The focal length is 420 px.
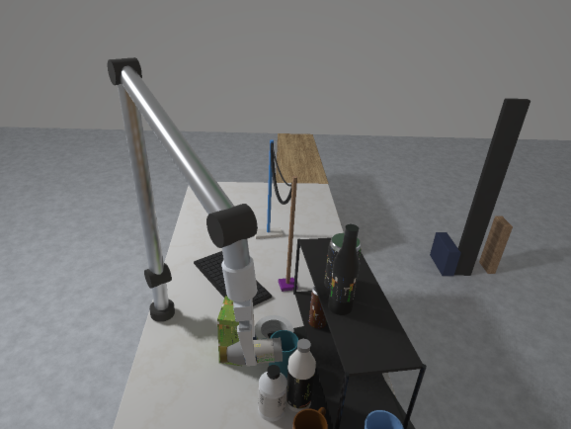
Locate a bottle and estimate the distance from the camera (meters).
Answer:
(261, 352), 0.786 meters

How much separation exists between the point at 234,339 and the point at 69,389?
1.49 metres

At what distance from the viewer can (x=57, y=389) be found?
2100 millimetres

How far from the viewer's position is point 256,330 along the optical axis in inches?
47.02

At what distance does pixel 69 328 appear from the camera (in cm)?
244.3

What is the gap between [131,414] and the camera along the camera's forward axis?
100.8cm

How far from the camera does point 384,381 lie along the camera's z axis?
44.16 inches

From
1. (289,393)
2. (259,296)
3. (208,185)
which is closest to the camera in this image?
(208,185)

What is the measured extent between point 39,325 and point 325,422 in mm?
2173

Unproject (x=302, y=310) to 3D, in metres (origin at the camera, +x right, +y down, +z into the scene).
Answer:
(0.054, 0.301, 1.328)

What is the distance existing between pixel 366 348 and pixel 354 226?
0.883ft

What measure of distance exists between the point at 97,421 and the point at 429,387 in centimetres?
165.3

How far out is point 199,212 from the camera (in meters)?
1.83

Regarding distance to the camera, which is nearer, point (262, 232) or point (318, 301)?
point (318, 301)

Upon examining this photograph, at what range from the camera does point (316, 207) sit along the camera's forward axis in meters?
1.92

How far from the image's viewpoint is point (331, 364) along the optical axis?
1.16 metres

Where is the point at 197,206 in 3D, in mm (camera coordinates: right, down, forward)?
(-392, -36, 1869)

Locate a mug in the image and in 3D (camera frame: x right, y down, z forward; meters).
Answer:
(309, 428), at (0.055, 0.488, 0.974)

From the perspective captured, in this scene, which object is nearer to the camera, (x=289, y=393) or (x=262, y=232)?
(x=289, y=393)
